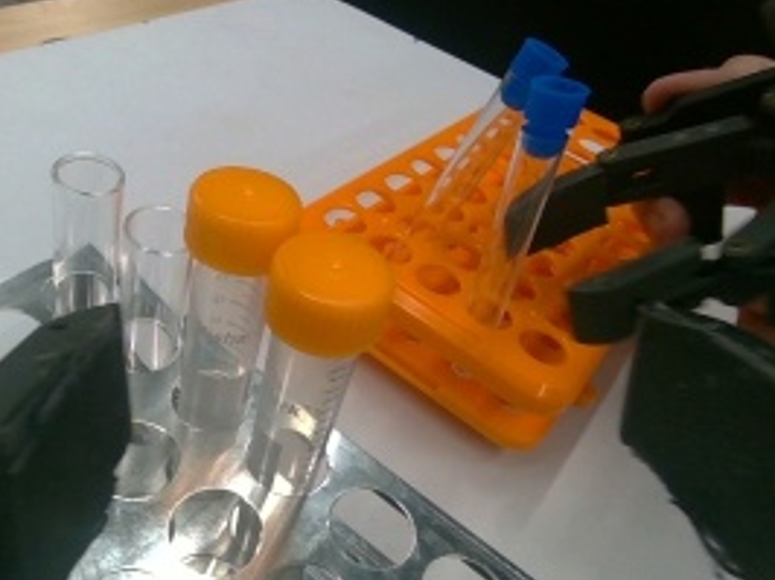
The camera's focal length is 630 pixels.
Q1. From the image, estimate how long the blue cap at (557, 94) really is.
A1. approx. 2.2 cm

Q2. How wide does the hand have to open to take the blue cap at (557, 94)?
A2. approx. 1.5 cm

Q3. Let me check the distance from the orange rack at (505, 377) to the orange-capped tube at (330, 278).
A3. approx. 13.0 cm

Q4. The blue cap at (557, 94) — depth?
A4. approx. 17.4 cm

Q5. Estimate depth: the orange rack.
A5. approx. 21.2 cm

